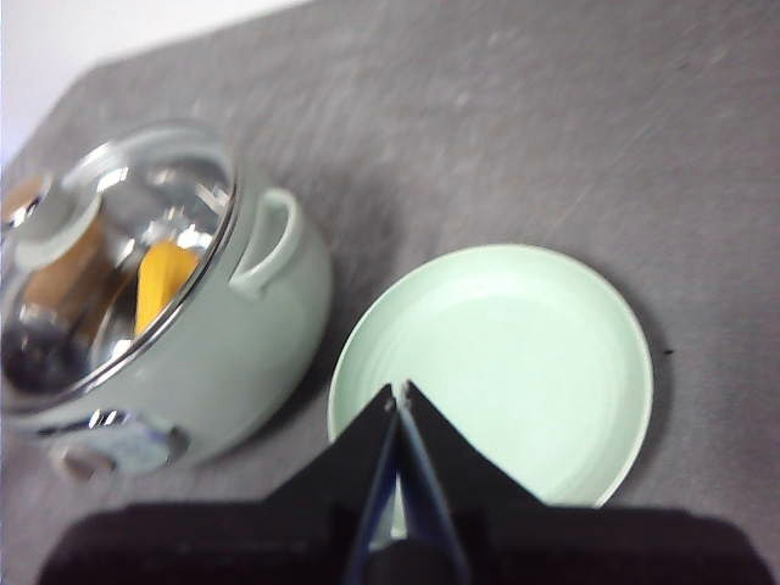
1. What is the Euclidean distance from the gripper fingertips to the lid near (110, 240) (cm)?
41.9 centimetres in a straight line.
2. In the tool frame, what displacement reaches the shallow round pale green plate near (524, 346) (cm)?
Move the gripper 8.1 centimetres to the right, 8.9 centimetres down and 20.2 centimetres forward.
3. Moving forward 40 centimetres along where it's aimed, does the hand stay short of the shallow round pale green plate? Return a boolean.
False
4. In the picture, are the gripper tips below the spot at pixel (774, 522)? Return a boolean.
False.
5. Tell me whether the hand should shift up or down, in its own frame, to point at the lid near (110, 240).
In the gripper's frame, the vertical direction toward the lid near (110, 240) is down.
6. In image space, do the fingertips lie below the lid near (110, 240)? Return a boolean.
True.
